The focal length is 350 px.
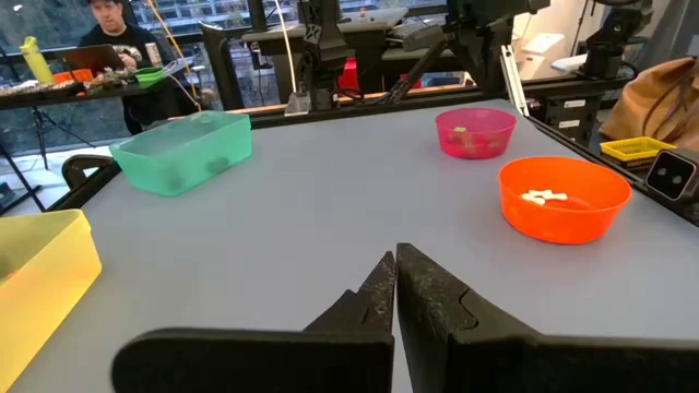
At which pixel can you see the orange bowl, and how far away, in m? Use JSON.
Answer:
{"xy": [563, 223], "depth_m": 0.323}

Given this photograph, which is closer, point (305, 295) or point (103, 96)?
point (305, 295)

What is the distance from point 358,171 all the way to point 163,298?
11.71 inches

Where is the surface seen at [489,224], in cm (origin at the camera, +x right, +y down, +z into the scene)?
(14.7, 2.6, 37.8)

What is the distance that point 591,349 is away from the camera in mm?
34

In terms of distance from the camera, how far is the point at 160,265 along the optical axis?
0.371 meters

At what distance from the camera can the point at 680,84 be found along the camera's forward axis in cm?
107.8

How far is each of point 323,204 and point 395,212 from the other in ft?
0.304

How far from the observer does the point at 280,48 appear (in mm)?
1113

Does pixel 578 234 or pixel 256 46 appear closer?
pixel 578 234

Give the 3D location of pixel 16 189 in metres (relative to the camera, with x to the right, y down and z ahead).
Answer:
(-2.643, -0.083, 2.753)

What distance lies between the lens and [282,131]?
697 millimetres

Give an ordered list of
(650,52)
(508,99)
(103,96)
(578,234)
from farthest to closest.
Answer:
1. (103,96)
2. (650,52)
3. (508,99)
4. (578,234)

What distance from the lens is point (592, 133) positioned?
809 mm

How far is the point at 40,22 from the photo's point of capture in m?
2.756

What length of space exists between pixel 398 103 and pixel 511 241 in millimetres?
467

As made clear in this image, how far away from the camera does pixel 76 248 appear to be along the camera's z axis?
333 mm

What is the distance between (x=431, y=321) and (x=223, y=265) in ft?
1.085
